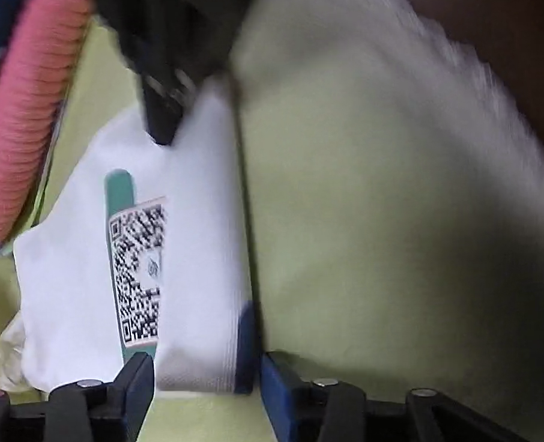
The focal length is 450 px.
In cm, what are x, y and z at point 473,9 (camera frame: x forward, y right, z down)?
(50.3, 27.2, -27.8)

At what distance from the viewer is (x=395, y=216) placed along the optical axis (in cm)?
15.3

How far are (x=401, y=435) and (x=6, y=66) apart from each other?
0.50 metres

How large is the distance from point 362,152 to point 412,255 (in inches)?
1.77

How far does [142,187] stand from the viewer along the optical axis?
0.21 m

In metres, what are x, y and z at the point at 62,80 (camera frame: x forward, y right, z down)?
(0.444, -0.226, -0.162)

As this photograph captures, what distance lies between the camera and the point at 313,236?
6.74 inches

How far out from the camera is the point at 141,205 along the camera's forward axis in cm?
21.0

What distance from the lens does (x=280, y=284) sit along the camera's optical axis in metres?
0.17

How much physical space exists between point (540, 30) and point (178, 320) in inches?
20.52

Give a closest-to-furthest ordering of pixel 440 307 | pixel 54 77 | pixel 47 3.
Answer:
pixel 440 307, pixel 47 3, pixel 54 77

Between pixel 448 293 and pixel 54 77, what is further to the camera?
pixel 54 77

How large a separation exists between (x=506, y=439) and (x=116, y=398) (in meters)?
0.09

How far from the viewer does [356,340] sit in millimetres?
148

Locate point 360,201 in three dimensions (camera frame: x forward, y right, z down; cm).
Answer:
(16.2, 3.2, -0.7)

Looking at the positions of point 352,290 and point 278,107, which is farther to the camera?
point 278,107

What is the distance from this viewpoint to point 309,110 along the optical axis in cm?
18.6

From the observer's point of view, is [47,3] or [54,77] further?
[54,77]

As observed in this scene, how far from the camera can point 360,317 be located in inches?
5.91

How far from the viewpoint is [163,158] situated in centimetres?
20.8

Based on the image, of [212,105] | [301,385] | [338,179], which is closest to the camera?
[301,385]

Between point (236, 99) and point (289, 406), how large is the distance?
0.496 ft
